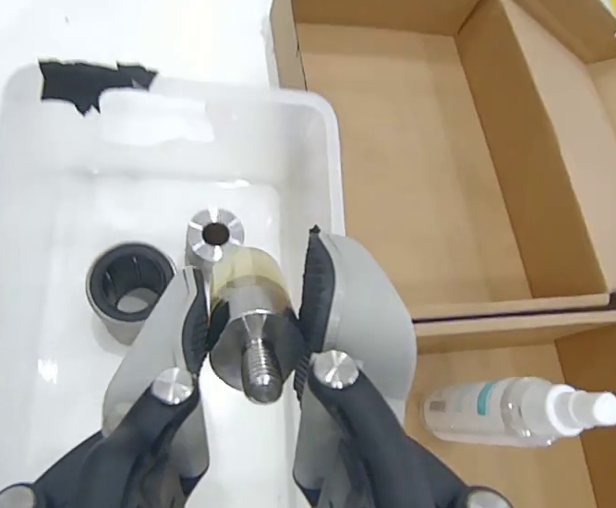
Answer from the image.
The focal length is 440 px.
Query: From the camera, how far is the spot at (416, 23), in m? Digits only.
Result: 0.465
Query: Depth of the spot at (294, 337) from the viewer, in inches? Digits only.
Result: 4.4
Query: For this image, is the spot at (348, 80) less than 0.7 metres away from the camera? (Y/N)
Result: Y
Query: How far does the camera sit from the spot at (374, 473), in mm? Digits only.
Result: 71
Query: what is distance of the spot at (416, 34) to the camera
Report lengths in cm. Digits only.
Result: 47.3
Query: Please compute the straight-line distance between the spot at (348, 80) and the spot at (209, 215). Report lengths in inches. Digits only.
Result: 8.6
